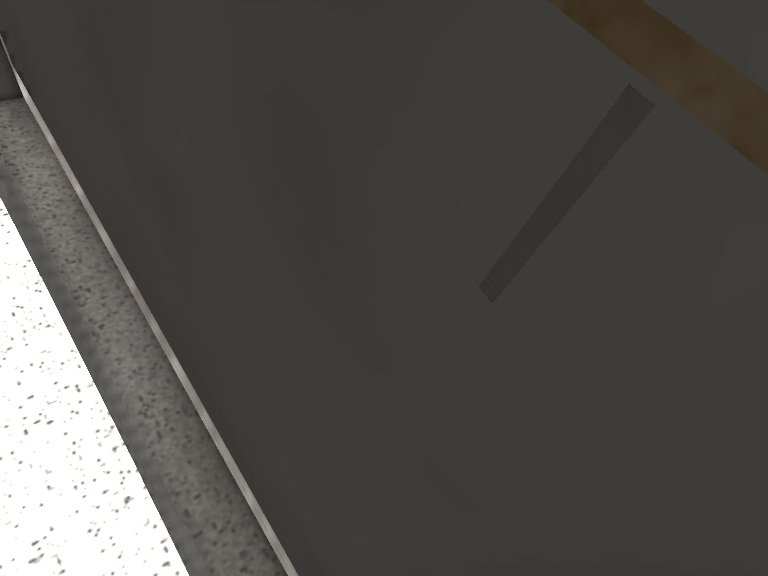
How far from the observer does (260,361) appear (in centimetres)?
60.0

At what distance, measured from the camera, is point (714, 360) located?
0.154 meters

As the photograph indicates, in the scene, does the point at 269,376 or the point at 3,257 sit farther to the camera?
the point at 3,257

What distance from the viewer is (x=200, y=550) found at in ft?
3.923

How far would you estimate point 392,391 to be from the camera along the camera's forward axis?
343 mm

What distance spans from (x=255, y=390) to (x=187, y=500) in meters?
0.763

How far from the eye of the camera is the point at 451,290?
0.245m

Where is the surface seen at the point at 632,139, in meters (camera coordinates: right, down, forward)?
(0.075, -0.045, 0.147)

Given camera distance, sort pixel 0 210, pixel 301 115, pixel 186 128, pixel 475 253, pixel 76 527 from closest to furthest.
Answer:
pixel 475 253
pixel 301 115
pixel 186 128
pixel 76 527
pixel 0 210

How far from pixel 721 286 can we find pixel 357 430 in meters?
0.335

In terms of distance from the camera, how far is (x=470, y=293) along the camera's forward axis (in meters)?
0.234

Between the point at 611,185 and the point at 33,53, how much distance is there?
1.427m

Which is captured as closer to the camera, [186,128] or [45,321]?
[186,128]

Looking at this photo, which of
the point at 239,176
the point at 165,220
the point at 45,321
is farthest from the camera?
the point at 45,321

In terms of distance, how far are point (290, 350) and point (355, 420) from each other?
10.9 cm

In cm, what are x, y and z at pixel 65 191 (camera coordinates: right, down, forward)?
(-109.1, -33.1, 166.3)

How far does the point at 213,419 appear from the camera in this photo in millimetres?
1164

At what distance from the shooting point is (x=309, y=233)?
34.9cm

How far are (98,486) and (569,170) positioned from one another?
4.633 ft

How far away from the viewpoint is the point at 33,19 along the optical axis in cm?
94.6

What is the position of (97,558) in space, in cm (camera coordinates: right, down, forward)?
(-67.1, 63.3, 113.6)

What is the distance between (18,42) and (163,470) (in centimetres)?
119.6
